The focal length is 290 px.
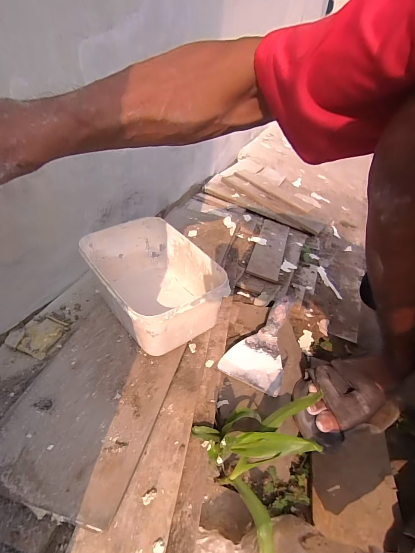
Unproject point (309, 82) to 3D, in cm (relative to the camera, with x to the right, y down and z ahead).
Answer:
(8.1, -14.6, 25.2)

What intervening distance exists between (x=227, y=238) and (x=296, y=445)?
1.360 ft

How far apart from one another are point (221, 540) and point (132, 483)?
114mm

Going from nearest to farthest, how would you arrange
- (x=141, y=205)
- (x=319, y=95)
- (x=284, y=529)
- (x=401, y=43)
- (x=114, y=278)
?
(x=401, y=43) → (x=319, y=95) → (x=284, y=529) → (x=114, y=278) → (x=141, y=205)

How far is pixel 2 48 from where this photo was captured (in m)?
0.348

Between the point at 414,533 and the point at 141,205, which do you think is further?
the point at 141,205

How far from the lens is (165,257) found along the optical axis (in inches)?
19.92

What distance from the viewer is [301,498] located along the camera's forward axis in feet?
1.114

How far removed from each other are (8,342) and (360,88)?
0.471 m

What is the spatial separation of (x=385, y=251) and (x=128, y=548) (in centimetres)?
35.9

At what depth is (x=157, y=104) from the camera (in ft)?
0.900

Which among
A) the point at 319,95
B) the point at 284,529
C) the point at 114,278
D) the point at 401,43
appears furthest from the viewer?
the point at 114,278

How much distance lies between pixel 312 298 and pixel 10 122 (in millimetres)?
609

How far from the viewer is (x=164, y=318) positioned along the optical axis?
320mm

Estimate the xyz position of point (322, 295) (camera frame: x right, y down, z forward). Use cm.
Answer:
(27.9, 5.4, 69.1)

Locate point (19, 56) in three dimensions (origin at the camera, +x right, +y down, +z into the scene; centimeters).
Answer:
(-20.0, -22.8, 36.3)

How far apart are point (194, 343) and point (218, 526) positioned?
0.235 meters

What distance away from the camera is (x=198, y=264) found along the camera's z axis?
0.430m

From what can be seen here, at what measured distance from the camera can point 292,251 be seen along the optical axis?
77.2 centimetres

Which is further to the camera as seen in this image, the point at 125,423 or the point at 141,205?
the point at 141,205

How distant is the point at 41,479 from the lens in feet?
0.838

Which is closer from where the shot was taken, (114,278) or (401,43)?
(401,43)

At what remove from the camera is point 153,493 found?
0.879 feet
